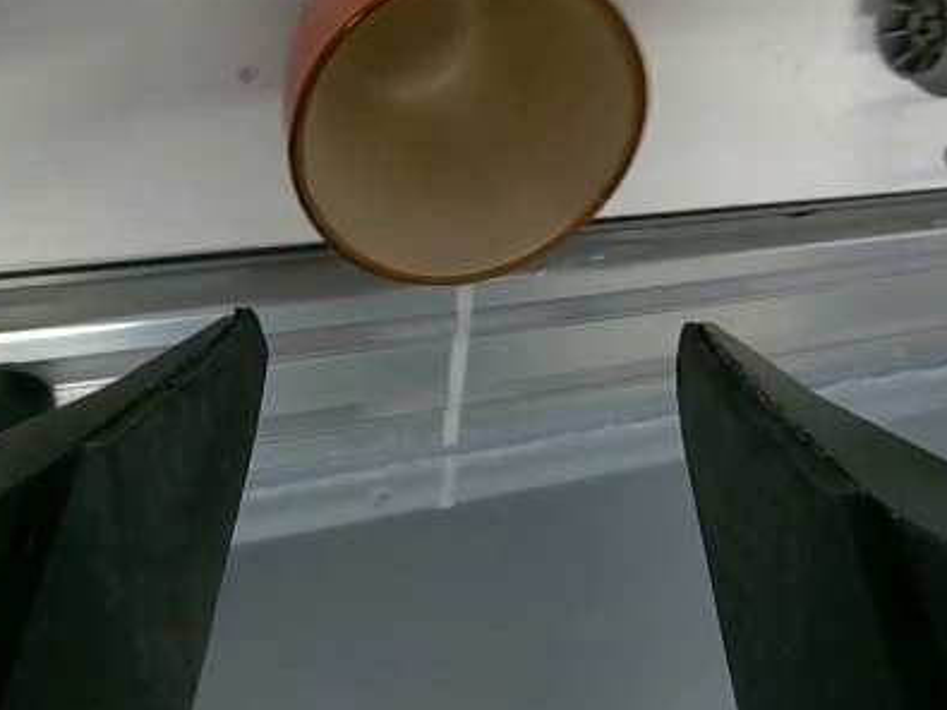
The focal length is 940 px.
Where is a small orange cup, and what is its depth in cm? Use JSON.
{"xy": [468, 75], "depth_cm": 20.4}
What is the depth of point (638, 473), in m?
0.327
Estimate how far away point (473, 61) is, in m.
0.204
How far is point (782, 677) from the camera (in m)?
0.094
